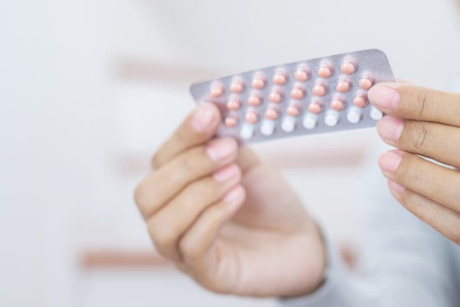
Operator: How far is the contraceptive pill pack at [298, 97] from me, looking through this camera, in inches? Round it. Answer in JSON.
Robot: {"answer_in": 13}
